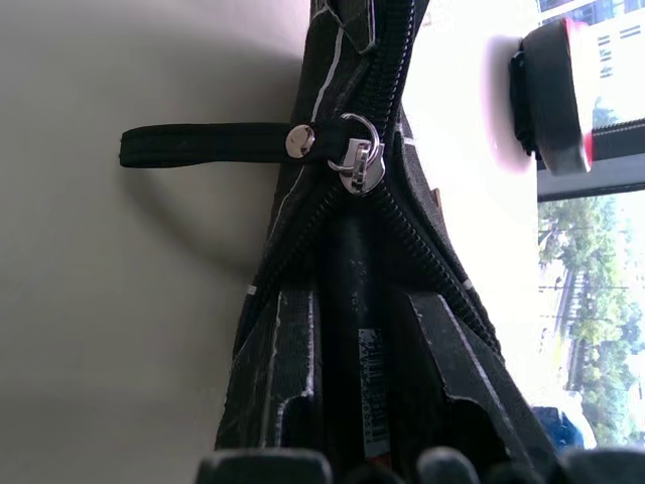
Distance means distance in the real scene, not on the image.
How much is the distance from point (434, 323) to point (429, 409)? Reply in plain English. The distance of point (434, 323) from point (429, 409) is about 1.6 centimetres.
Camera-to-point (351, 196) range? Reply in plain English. The distance from the camera to point (351, 196) is 8.4 centimetres.
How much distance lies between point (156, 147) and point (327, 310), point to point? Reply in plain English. The actual distance between point (156, 147) and point (327, 310) is close to 5.8 centimetres.
